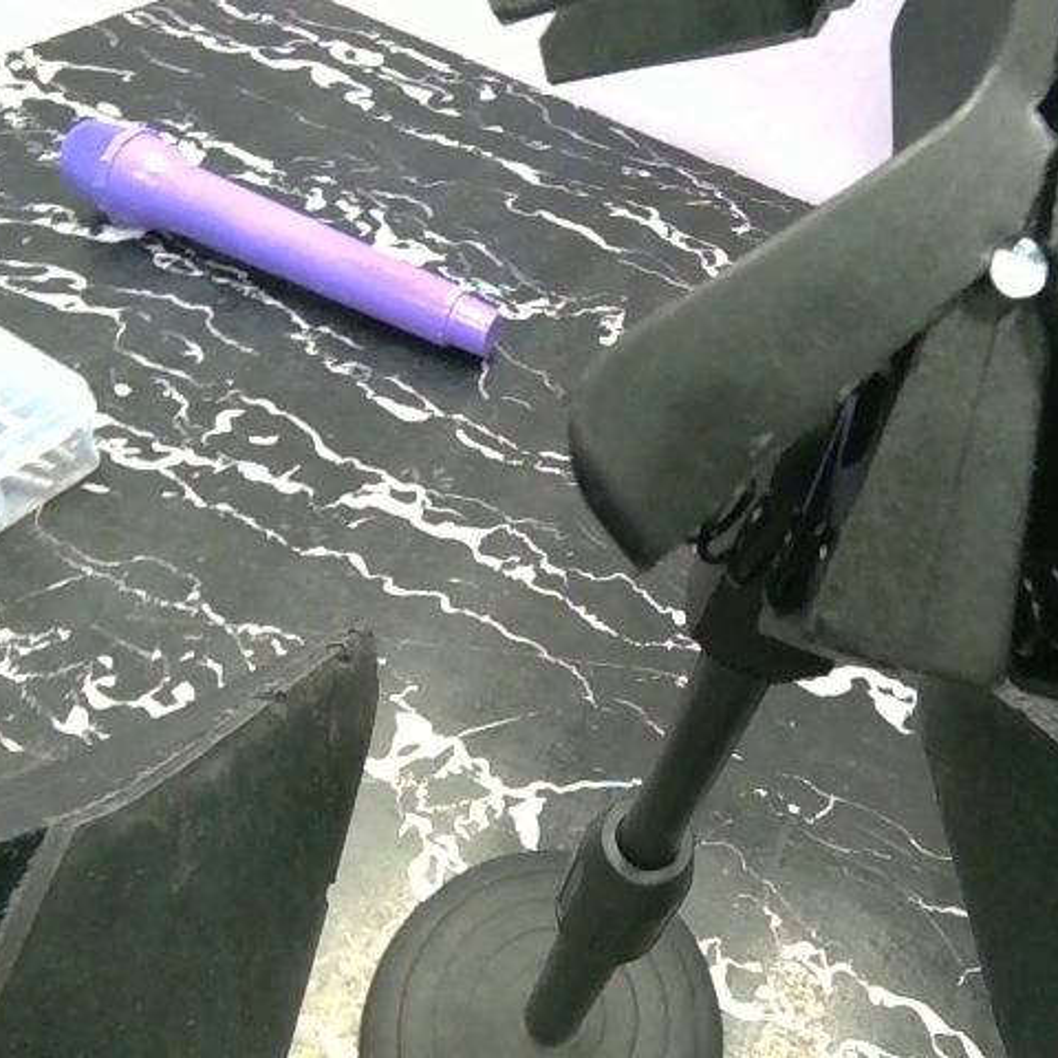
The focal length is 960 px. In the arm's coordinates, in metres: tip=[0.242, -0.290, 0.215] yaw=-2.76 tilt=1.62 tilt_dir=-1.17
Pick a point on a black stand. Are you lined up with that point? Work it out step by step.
Black stand: pixel (479, 990)
Spot straight below the gripper: (577, 837)
Gap right in the image ≈ -0.011 m
Gap up in the image ≈ 0.007 m, ignoring height (the point only appears below the landing spot because of the viewpoint)
Image right, in the arm's axes = (cos(yaw), sin(yaw)) = (cos(-2.76), sin(-2.76)) = (-0.928, -0.372)
Image up, in the arm's axes = (-sin(yaw), cos(yaw)) = (0.372, -0.928)
Move = gap right × image right + gap up × image up = -0.011 × (-0.928, -0.372) + 0.007 × (0.372, -0.928) = (0.013, -0.002) m
New position = tip + move = (0.242, -0.290) + (0.013, -0.002) = (0.255, -0.292) m
Distance to move = √(0.013² + (-0.002)²) = 0.013 m
Lined up (within 0.02 m)? 0.013 < 0.02, so yes
